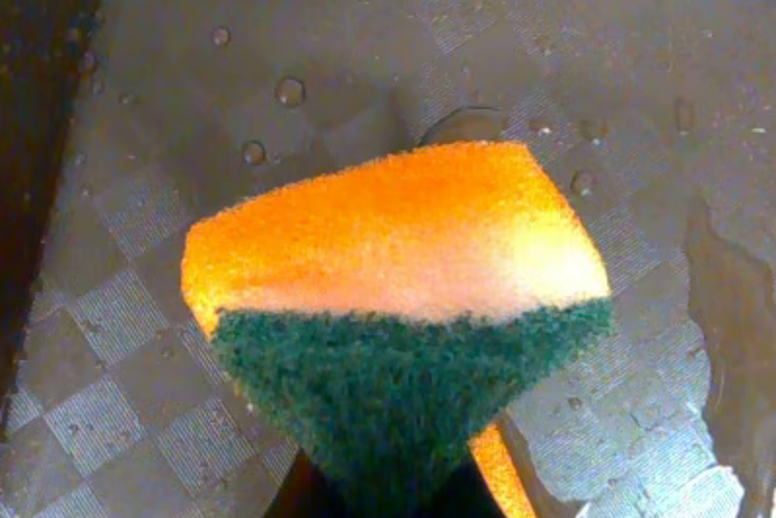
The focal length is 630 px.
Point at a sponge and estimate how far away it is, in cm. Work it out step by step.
Pixel: (395, 287)
Edges: (344, 173), (468, 443)
Apparent size = √((468 − 344)² + (443 − 173)²) = 297 px
Real size ≈ 3.5 cm
Distance from the camera = focal length × real size / apparent size = 630 × 3.5 / 297 = 7.4 cm
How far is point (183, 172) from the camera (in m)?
0.107
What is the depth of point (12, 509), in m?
0.101
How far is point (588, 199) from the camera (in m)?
0.111
